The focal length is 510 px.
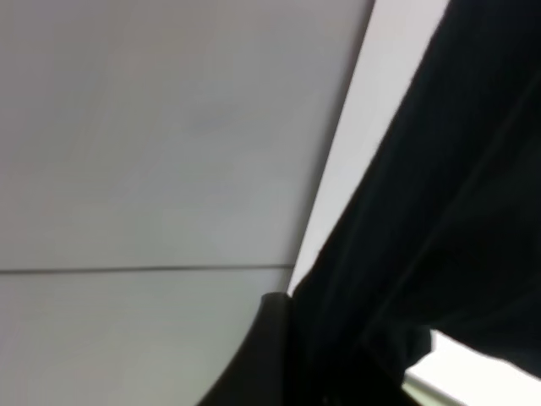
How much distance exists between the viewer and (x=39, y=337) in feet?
1.643

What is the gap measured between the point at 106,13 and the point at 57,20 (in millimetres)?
37

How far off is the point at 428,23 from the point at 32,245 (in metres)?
0.456

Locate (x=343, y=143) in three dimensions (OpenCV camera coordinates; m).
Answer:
(0.094, -0.072, 0.649)

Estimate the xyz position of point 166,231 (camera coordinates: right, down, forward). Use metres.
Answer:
(-0.108, 0.032, 0.539)

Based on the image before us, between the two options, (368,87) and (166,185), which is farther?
(368,87)

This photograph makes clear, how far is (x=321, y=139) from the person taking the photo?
644mm

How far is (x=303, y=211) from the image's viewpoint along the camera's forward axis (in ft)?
2.223

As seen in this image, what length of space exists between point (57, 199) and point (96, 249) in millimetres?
70

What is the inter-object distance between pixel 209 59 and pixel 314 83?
6.01 inches

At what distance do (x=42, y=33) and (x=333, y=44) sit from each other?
1.036 ft

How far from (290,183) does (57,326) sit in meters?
0.304

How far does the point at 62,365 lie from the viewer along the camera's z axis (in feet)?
1.754

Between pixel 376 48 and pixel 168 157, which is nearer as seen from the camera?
pixel 168 157

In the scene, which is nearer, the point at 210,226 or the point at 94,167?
the point at 94,167

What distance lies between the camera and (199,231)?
0.571 meters

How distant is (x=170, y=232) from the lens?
54.3 cm

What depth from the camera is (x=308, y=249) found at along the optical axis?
67.4cm

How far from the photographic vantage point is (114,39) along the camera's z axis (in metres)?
0.414

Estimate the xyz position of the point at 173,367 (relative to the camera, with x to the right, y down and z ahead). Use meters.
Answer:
(-0.121, 0.210, 0.651)

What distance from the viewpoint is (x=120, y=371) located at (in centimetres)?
59.4
